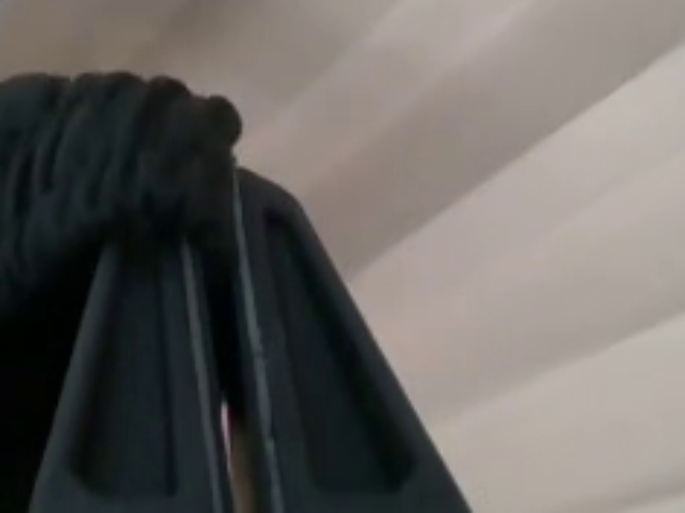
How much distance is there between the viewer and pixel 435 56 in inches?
27.61

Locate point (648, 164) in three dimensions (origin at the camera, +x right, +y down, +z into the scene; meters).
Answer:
(0.202, -0.063, 0.706)

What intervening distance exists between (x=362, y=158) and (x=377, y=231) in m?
0.07

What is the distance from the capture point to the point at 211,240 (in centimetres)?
10.6

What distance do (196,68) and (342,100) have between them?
127mm

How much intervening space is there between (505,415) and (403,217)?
0.26 m

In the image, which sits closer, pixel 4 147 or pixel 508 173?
pixel 4 147

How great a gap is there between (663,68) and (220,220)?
59.2 cm

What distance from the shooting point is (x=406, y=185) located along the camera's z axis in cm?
78.7

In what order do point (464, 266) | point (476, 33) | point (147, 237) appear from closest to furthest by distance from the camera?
point (147, 237) → point (476, 33) → point (464, 266)

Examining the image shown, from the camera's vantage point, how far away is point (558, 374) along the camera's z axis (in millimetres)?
895

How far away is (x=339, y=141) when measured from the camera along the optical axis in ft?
2.57

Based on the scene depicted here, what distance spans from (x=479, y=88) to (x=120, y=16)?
30.1 centimetres

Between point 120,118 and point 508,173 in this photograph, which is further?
point 508,173

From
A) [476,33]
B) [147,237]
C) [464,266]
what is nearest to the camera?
[147,237]

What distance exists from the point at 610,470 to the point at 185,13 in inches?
23.01

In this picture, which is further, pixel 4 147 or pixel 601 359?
pixel 601 359

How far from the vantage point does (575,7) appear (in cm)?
64.9

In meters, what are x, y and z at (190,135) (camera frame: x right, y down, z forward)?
(-0.018, -0.015, 0.115)

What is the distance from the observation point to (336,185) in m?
0.82

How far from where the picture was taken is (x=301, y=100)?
2.491ft

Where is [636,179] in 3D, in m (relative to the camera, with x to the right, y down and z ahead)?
(0.198, -0.054, 0.717)

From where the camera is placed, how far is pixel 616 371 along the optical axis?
2.852 feet
